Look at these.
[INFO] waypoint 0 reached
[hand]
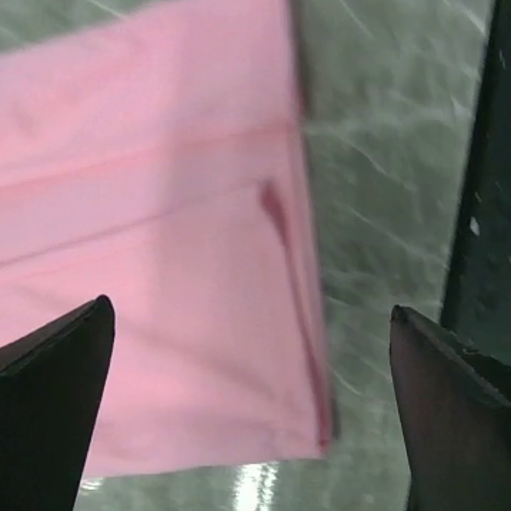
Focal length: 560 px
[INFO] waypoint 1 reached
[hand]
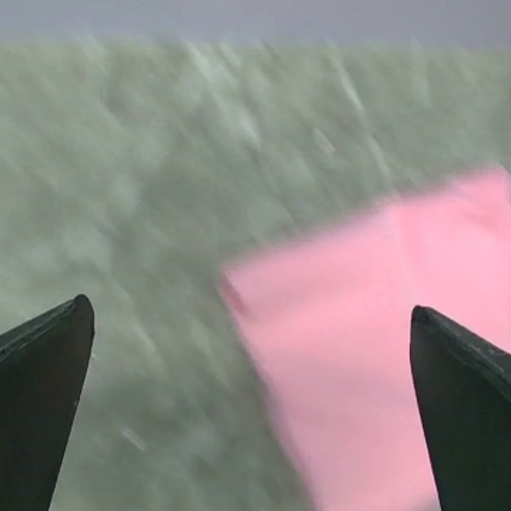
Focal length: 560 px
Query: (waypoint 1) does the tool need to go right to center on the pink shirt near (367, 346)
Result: Yes.
